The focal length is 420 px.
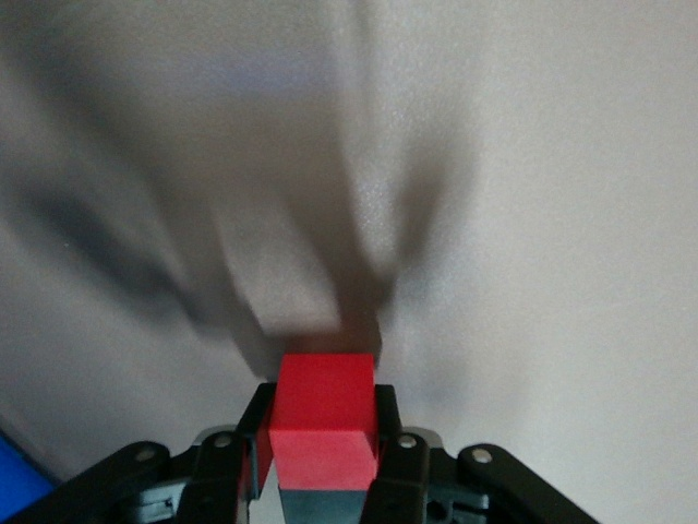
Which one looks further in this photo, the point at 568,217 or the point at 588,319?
the point at 588,319

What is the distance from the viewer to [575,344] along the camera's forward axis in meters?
0.166

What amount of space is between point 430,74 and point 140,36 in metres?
0.070

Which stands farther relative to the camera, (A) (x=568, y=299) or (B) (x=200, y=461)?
(A) (x=568, y=299)

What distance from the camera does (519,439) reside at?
20.1cm

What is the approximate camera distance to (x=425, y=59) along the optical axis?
0.105 meters

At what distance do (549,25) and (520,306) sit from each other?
0.297 ft

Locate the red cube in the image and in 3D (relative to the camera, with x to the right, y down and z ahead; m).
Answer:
(324, 421), at (-0.009, 0.048, 0.129)

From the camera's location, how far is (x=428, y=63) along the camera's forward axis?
106mm

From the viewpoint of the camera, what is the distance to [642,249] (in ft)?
0.466

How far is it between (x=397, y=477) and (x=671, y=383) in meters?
0.157

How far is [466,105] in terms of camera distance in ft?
0.368

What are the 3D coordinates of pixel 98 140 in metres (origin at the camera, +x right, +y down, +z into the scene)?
(-0.067, -0.034, 0.111)

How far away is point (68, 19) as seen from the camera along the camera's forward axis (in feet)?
0.315

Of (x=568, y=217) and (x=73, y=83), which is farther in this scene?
(x=568, y=217)

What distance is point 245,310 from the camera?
5.76 inches

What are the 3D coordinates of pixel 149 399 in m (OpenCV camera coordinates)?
(-0.081, 0.053, 0.168)

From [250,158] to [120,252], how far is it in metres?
0.053
